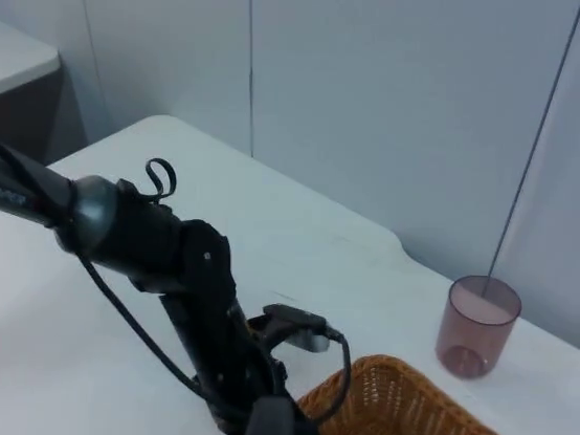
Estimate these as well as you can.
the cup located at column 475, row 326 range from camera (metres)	0.64
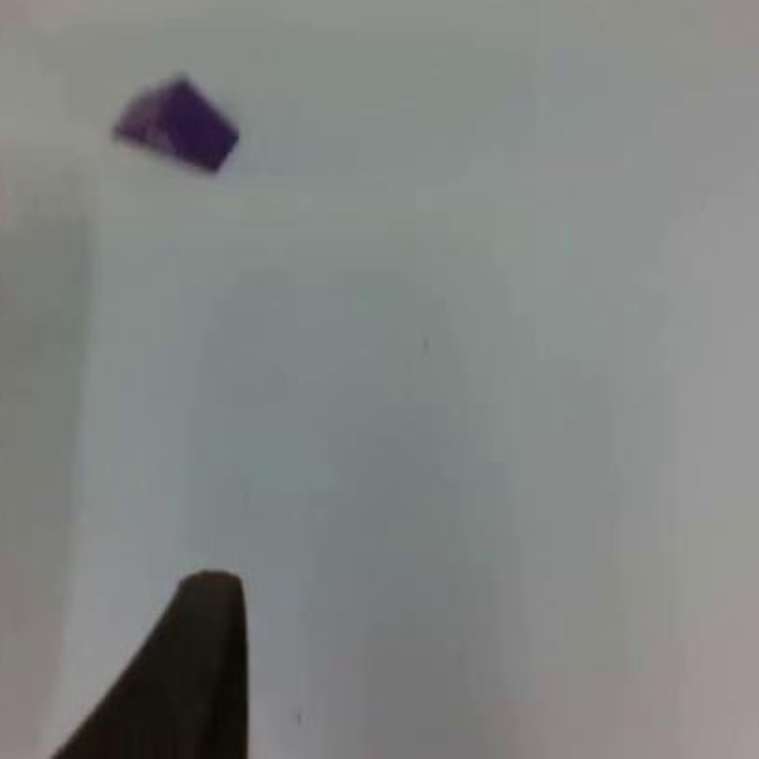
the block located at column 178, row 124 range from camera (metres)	0.53
